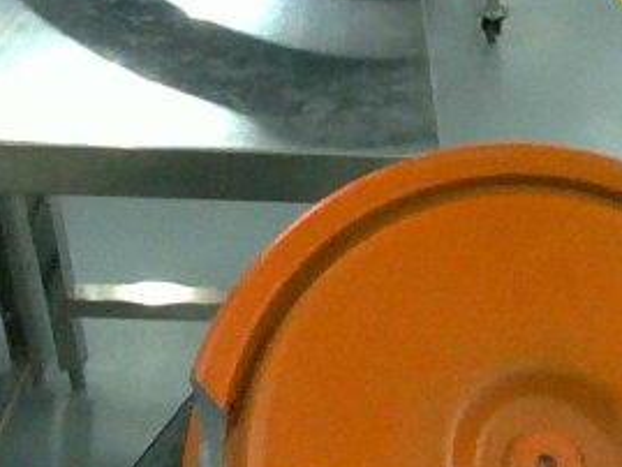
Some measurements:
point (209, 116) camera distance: 63.1 centimeters
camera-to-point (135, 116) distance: 63.0 centimeters
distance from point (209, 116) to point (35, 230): 79.1 centimeters
